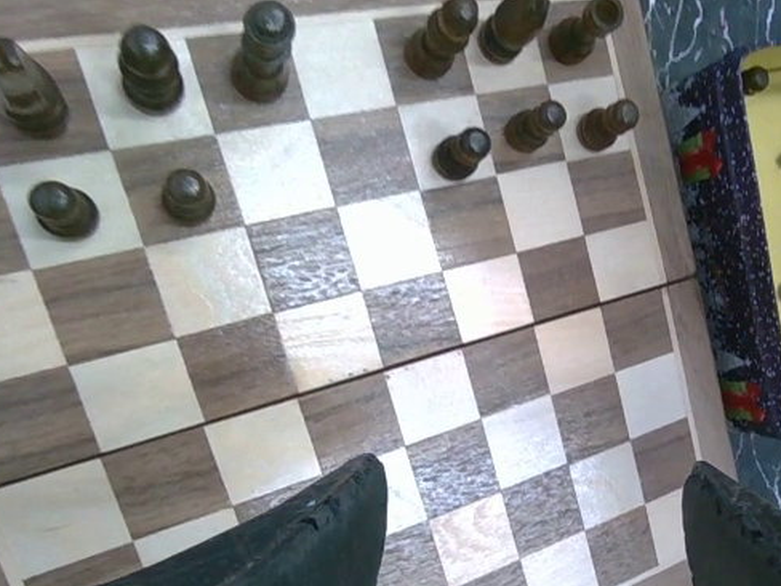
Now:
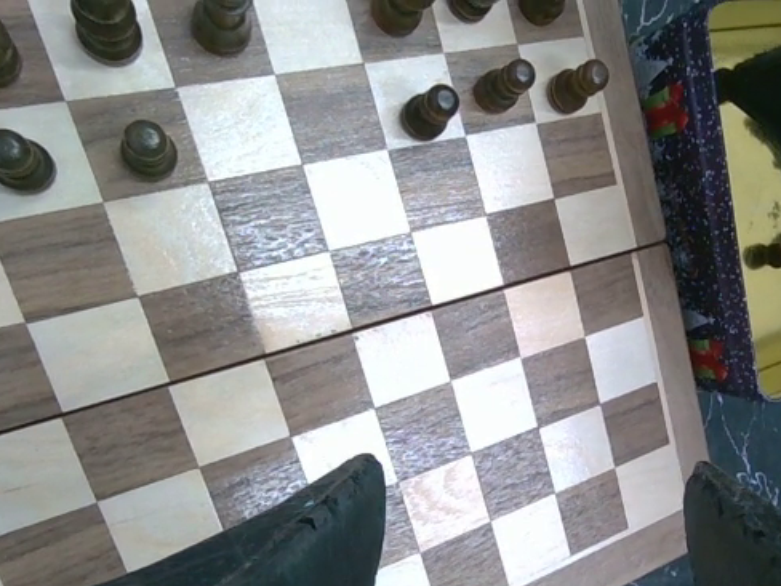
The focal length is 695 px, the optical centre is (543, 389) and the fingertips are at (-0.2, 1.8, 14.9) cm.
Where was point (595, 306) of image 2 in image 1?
[626, 341]
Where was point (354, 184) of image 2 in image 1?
[386, 225]
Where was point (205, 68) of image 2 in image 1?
[243, 114]
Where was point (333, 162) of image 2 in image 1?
[366, 204]
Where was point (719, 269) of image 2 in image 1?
[755, 313]
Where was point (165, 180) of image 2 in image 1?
[203, 224]
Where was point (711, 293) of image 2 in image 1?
[747, 336]
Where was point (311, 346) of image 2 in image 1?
[343, 385]
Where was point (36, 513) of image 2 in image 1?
[74, 552]
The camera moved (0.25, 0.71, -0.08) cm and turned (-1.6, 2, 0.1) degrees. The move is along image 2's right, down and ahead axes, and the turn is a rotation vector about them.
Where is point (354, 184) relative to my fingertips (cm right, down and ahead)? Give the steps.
In image 1: (386, 225)
Lens distortion: small
Corrected for the turn = (386, 225) rotated by (1.6, -2, -0.1) degrees = (359, 203)
Parallax in y = 203 - 184 = 19 px
Pixels from centre = 203 - 389 = -186 px
Depth = (focal length * move down - pixels from centre * move ahead) / parallax = (695 * 0.71 - (-186) * (-0.08)) / 19 = (493.45 - 14.88) / 19 = 478.57 / 19 = 25.2 cm
Right of the camera = (x - centre x) * depth / focal length = (354 - 543) * 25.2 / 695 = -6.9 cm
Down from the camera = (y - centre y) * depth / focal length = (184 - 389) * 25.2 / 695 = -7.4 cm
From the fingertips = (right, down, depth) - fingertips = (-6.9, -7.4, 25.2) - (-0.2, 1.8, 14.9) = (-6.7, -9.2, 10.3) cm
Between the fingers? no
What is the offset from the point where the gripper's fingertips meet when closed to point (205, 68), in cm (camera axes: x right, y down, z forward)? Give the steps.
In image 1: (243, 114)
Lens distortion: small, but there's too little parallax to triangulate reliably
Estimated depth ≈ 21.8 cm
Right of the camera ≈ -10.7 cm
Down from the camera ≈ -10.2 cm
From the fingertips = (right, down, depth) - fingertips = (-10.7, -10.2, 21.8) - (-0.2, 1.8, 14.9) = (-10.5, -12.0, 6.9) cm
Between the fingers? no
